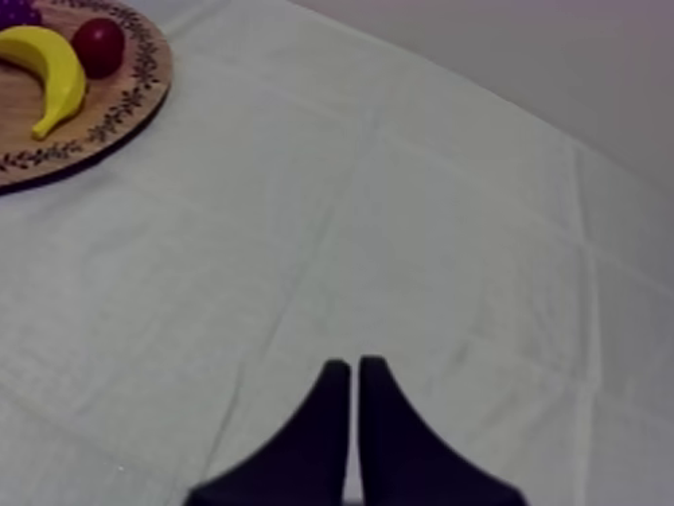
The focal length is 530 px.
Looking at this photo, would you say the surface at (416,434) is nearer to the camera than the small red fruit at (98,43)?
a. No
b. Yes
b. Yes
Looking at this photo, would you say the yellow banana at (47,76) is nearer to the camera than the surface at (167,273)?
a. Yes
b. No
b. No
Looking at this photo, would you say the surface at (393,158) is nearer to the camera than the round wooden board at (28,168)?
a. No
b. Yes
a. No
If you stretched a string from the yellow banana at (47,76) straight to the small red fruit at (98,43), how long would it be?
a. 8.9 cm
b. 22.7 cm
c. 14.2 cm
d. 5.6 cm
d. 5.6 cm
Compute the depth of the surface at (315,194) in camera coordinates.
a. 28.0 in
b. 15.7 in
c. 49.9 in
b. 15.7 in
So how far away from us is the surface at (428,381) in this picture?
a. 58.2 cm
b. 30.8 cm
b. 30.8 cm
